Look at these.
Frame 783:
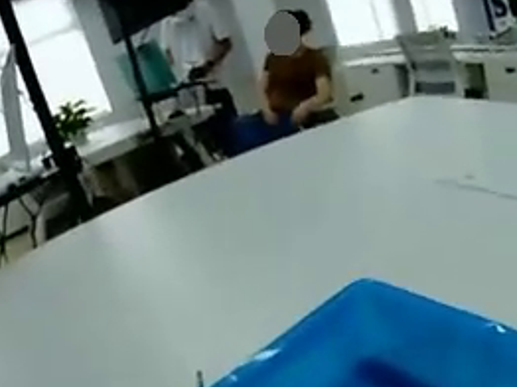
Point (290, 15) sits 2.07 m from the camera.
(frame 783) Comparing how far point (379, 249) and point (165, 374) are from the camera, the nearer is point (165, 374).
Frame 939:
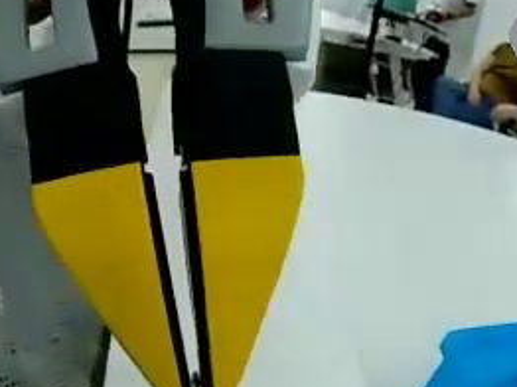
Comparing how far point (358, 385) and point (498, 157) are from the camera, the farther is point (498, 157).
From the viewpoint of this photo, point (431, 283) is 0.31 m away.
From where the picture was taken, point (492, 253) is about 0.36 m away.
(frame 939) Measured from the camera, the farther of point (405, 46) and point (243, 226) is point (405, 46).
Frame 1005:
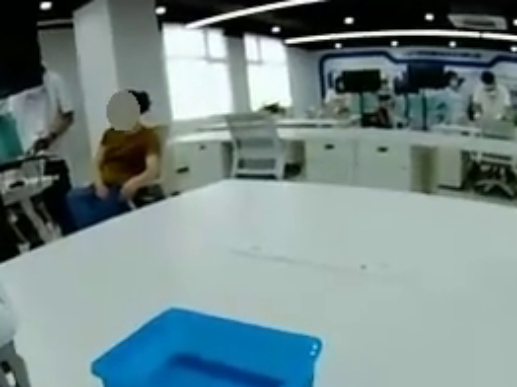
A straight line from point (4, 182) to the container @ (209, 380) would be 2.33 m long.
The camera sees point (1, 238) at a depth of 2.35 m.
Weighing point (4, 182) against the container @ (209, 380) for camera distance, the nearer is the container @ (209, 380).
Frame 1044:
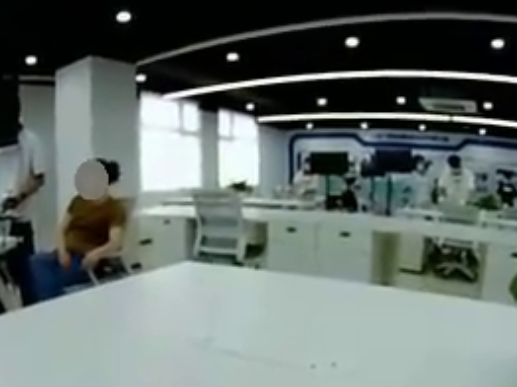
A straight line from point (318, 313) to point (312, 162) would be 4.66 m long.
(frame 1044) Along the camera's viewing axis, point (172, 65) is 4.91 m out.
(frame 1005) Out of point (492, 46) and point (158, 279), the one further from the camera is point (492, 46).
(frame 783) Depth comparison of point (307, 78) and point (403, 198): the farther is point (307, 78).
